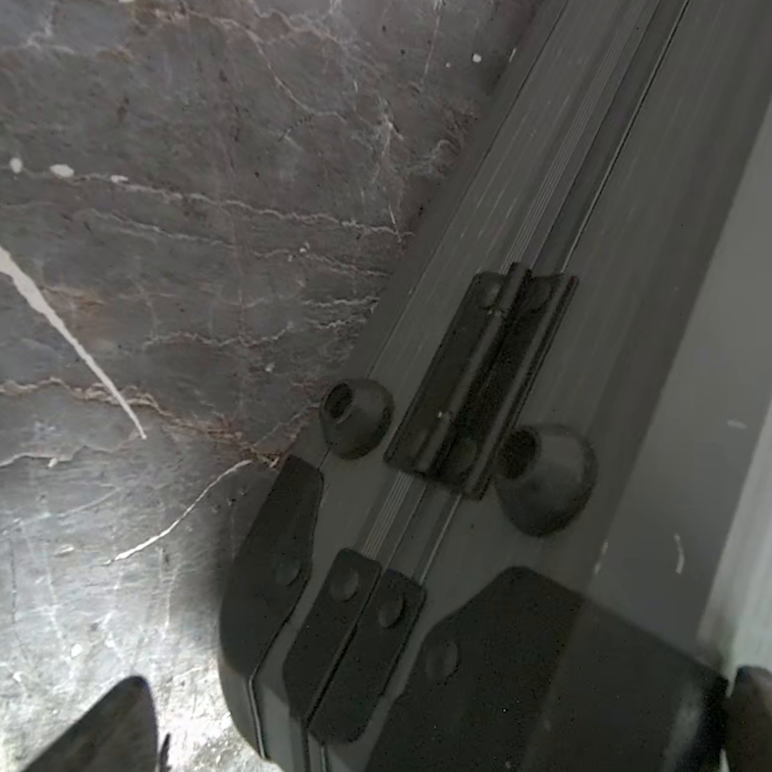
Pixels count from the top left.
the black latch at (485, 360) longest dimension - 4.2 centimetres
range to the black latch at (485, 360) - 12.3 centimetres
